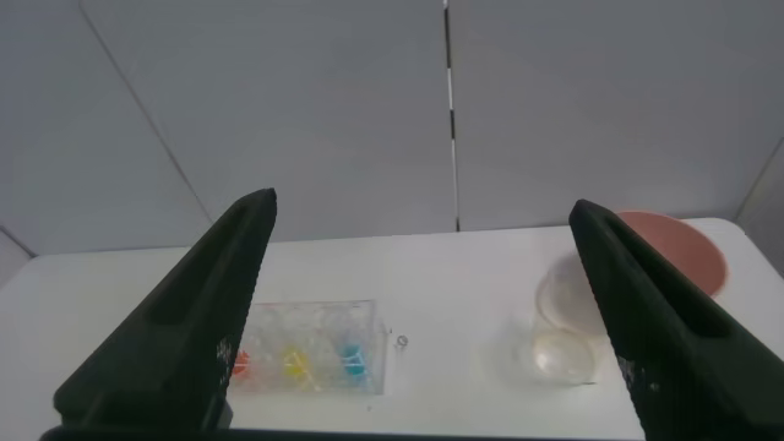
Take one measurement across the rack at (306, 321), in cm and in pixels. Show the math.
Actual size ≈ 10.5 cm
Edges: (308, 391), (311, 302)
Size in pixels = √((311 - 308)² + (391 - 302)²) = 89 px
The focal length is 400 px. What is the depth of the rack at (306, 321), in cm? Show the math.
Distance = focal length · actual size / size in pixels = 400 · 10.5 / 89 = 47.2 cm
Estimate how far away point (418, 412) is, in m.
0.440
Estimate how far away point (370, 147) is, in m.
0.527
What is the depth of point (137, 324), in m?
0.074
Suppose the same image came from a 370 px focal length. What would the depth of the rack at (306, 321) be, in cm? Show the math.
Distance = focal length · actual size / size in pixels = 370 · 10.5 / 89 = 43.7 cm
